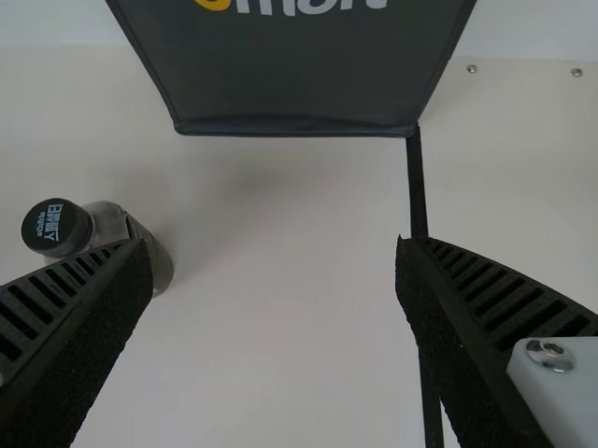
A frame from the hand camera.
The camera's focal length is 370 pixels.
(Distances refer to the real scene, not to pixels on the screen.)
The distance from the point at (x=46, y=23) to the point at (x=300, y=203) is 40.4 centimeters.
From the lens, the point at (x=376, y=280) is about 39.3 centimeters away.
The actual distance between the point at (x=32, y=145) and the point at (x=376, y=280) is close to 44.6 centimeters.
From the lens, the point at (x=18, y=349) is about 6.8 centimeters away.
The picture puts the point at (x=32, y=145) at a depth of 45.0 centimeters.
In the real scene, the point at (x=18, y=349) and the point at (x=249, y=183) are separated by 37.1 centimeters, point to point.
